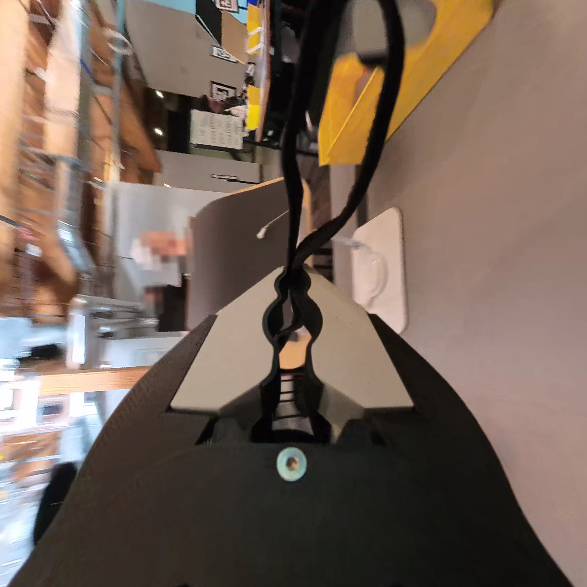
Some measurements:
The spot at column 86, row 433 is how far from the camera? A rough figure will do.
around 290 centimetres

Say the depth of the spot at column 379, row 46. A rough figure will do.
around 12 centimetres

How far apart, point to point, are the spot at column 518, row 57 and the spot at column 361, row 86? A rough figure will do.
around 33 centimetres

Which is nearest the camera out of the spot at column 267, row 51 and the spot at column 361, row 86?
the spot at column 361, row 86

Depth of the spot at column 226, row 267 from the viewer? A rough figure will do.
around 51 centimetres

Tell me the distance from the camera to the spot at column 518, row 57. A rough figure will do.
around 25 centimetres

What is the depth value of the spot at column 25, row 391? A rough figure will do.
around 201 centimetres

